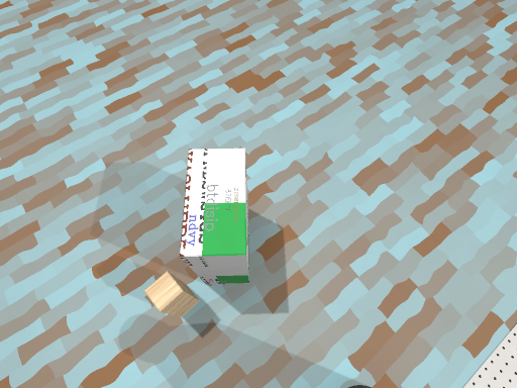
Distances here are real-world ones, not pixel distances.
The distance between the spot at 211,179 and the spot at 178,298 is 9.4 centimetres.
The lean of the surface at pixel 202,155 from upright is 89°.
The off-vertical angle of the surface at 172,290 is 89°.
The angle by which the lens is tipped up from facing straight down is 25°.
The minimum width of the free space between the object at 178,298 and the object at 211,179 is 1.4 centimetres.
